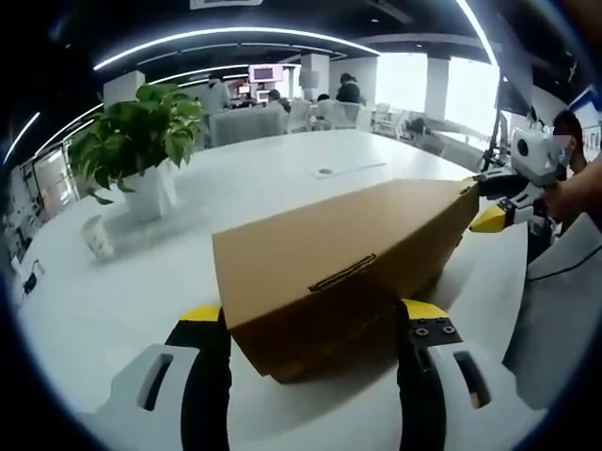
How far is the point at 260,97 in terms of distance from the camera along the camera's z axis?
2929 mm

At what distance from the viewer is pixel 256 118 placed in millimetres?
1011

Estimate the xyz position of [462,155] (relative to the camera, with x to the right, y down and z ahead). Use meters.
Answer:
(1.731, -0.706, 1.688)

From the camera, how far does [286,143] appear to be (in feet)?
2.891

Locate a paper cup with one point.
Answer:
[98,236]

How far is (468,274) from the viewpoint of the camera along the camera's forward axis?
0.250m

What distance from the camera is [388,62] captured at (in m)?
4.051

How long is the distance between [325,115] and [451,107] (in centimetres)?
335.8

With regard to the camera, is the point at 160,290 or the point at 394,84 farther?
the point at 394,84

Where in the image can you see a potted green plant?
(141, 141)

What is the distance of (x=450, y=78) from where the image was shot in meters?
3.013

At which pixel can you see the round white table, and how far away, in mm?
(309, 179), 535 mm

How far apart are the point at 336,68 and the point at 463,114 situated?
4.389m

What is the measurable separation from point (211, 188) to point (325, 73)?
21.993ft

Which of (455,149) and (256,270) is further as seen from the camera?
(455,149)

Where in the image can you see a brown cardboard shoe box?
(348,255)

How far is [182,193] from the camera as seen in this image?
0.484 meters

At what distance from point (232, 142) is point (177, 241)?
0.885 meters

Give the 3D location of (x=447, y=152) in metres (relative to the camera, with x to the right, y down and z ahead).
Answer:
(1.654, -0.782, 1.885)

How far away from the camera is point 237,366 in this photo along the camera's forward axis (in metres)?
0.160
